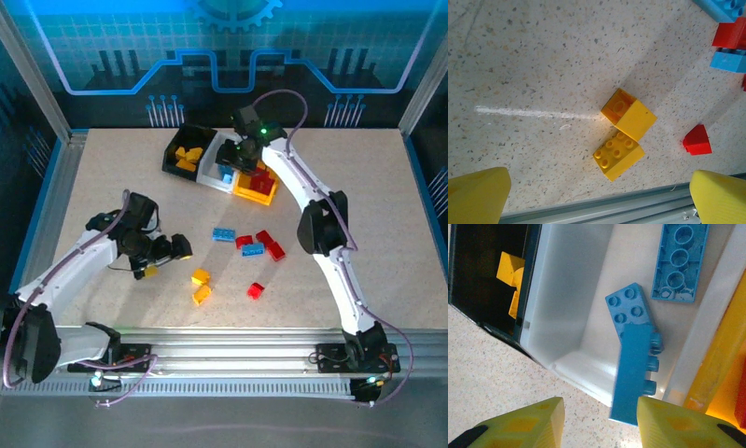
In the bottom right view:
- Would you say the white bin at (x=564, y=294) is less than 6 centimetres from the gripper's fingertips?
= no
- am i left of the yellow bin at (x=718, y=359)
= yes
